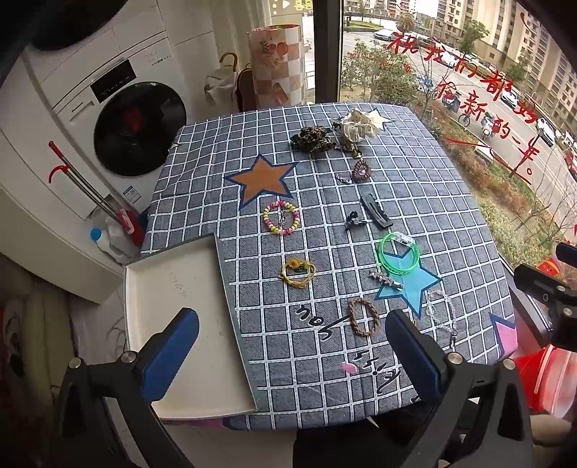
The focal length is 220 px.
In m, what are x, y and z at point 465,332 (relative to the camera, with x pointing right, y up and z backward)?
(0.311, -0.154, -0.285)

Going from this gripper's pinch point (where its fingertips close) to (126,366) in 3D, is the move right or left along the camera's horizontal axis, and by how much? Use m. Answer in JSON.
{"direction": "left", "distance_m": 0.063}

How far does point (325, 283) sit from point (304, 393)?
17.8 cm

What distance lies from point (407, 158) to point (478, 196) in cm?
69.8

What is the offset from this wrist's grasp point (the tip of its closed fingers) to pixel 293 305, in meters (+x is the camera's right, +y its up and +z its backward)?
(0.004, -0.057, -0.207)

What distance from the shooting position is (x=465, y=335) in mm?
282

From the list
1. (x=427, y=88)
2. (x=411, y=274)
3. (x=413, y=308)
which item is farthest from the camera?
(x=427, y=88)

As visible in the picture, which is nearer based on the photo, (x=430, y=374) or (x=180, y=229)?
(x=430, y=374)

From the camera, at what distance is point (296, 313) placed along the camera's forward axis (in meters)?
0.332

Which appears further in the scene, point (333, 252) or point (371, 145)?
point (371, 145)

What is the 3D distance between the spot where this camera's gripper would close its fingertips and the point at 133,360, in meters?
0.092

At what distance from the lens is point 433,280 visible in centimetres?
33.4

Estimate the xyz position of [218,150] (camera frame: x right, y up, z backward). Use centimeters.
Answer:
(-18.6, 24.6, -51.3)

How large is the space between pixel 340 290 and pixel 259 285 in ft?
0.430

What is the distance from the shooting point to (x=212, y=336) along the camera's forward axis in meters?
0.318

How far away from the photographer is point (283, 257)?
374 millimetres

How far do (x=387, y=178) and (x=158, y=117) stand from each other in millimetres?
1033

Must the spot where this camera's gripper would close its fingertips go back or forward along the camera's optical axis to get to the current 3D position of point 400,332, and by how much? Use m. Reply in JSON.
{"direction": "back", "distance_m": 0.040}

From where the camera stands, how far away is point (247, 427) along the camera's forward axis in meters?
0.254

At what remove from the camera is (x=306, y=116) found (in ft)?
1.827

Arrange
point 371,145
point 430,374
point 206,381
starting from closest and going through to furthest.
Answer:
point 430,374 < point 206,381 < point 371,145

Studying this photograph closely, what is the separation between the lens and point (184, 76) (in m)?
0.740

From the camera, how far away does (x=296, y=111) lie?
0.574m

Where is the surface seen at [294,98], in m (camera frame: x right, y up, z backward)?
(0.014, 0.571, -0.726)

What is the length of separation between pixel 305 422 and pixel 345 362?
4.50 inches

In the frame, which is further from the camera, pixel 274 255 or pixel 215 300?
pixel 274 255

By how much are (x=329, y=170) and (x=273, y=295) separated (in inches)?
11.25
